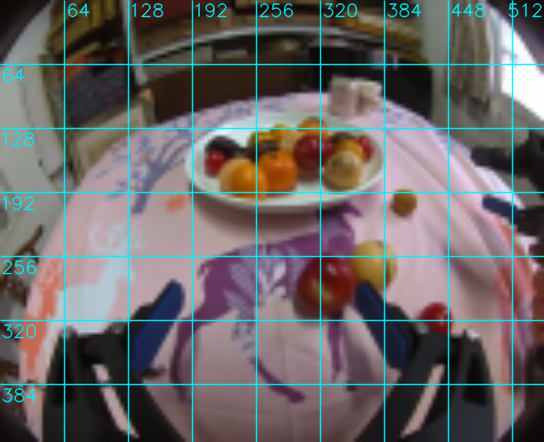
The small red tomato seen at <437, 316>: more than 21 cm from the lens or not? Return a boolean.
False

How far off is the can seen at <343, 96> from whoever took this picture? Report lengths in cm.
36.9 cm.

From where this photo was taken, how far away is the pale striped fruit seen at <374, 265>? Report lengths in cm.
12.8 cm.

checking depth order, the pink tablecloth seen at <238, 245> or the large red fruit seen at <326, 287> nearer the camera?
The large red fruit.

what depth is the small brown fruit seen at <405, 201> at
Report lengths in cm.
18.4 cm.

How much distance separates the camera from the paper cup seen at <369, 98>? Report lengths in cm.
37.8 cm.

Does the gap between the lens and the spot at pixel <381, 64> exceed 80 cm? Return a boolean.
True

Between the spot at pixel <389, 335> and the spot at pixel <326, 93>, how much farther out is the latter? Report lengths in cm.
48.5 cm.

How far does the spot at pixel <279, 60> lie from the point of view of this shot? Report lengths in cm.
87.0 cm.

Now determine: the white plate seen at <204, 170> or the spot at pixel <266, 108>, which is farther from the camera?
The spot at pixel <266, 108>.

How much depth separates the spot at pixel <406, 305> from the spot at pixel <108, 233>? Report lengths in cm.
7.9 cm.

